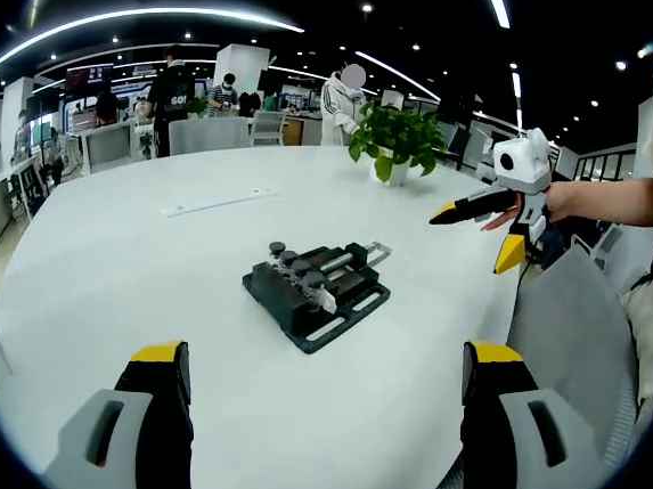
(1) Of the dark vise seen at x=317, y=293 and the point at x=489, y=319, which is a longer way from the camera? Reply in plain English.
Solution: The point at x=489, y=319 sits farther back.
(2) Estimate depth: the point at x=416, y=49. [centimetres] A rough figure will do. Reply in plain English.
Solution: 348 centimeters or so.
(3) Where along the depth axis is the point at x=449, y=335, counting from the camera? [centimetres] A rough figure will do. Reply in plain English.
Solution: Looks like 27 centimeters.
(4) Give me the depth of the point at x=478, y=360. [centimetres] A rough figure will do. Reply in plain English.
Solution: It's about 8 centimeters away.
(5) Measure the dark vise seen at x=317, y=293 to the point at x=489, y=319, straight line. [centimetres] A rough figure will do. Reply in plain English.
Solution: Somewhere around 28 centimeters.
